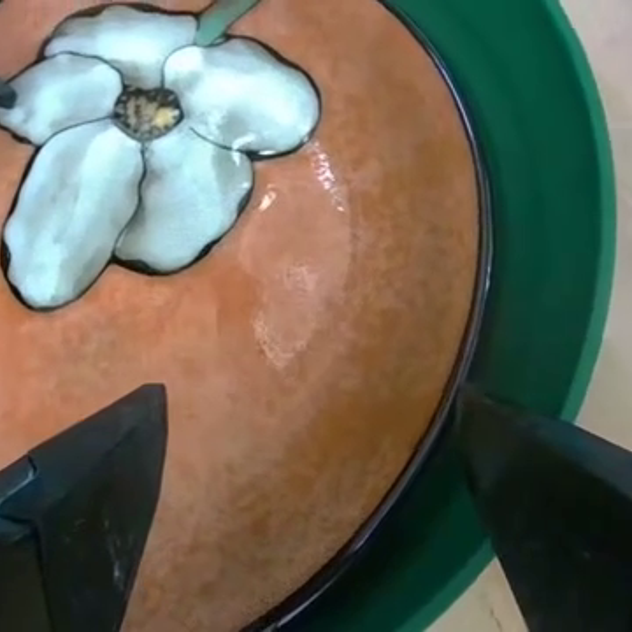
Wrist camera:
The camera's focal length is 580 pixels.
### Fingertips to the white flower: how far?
about 11.5 cm

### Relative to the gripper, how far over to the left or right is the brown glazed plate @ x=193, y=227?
left by 3.4 cm

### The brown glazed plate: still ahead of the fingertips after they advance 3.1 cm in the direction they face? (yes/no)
yes

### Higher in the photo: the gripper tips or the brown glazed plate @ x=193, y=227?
the brown glazed plate @ x=193, y=227

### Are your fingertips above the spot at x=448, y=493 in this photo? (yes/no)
yes

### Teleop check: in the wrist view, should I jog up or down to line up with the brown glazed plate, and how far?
up by 2.1 cm

